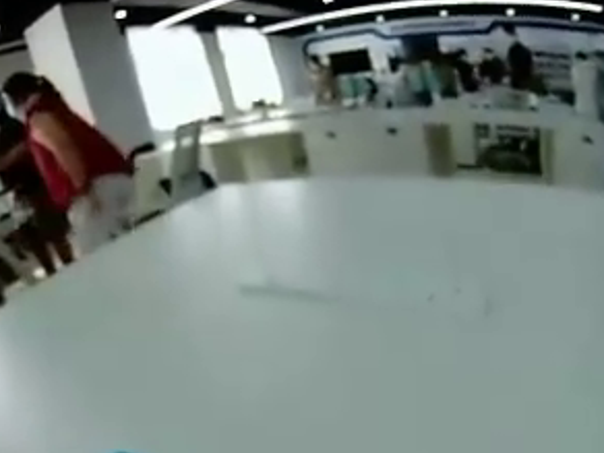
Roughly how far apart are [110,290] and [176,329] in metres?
0.21

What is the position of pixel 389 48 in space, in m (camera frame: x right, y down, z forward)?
(1.268, -2.422, 5.519)

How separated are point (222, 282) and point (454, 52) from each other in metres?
5.53

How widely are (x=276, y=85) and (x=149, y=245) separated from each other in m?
6.30

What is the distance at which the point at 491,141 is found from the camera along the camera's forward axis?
4.41 meters

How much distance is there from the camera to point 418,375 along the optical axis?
33.8 centimetres

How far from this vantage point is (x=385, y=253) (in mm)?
598

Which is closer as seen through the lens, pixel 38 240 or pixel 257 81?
pixel 38 240

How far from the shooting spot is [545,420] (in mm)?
265

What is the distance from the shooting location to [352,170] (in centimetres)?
274.1

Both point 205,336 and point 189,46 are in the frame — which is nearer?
point 205,336

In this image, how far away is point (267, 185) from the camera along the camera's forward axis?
3.883ft

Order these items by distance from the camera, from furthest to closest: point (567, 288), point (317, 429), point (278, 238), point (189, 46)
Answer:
1. point (189, 46)
2. point (278, 238)
3. point (567, 288)
4. point (317, 429)

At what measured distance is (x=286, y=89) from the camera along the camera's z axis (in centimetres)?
659.6

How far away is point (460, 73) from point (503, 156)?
1.31 m

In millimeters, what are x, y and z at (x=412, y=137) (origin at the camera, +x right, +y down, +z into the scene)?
(666, -544, 2526)

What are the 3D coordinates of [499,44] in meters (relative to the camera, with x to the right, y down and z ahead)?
(2.556, -2.388, 4.808)

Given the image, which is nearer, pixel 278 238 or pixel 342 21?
pixel 278 238

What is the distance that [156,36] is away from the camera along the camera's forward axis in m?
5.04

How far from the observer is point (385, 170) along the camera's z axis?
265.5cm

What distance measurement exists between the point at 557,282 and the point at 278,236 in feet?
1.44

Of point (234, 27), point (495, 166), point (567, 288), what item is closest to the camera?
point (567, 288)

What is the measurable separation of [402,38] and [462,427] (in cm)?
594.0
